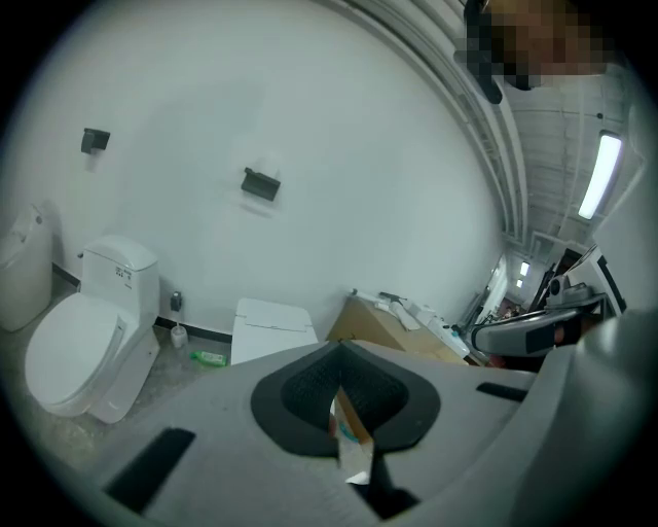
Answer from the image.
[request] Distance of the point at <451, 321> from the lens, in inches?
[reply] about 96.1 inches
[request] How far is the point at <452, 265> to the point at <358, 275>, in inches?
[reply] about 54.5 inches
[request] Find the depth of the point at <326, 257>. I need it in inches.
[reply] about 38.1 inches
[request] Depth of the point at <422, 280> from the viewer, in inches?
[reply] about 57.9 inches
